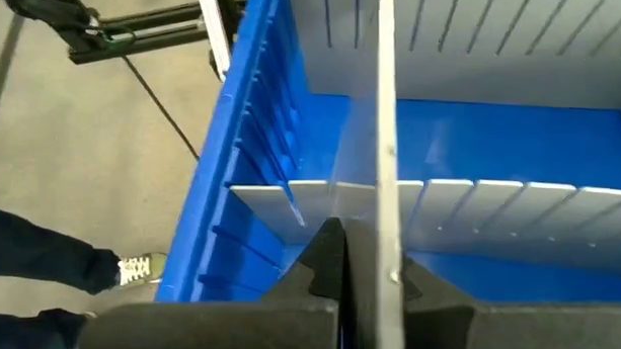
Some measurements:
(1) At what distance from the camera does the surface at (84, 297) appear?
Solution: 1.15 meters
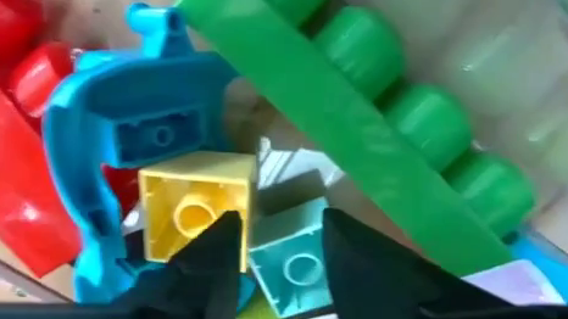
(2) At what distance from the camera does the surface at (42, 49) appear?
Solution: 0.11 meters
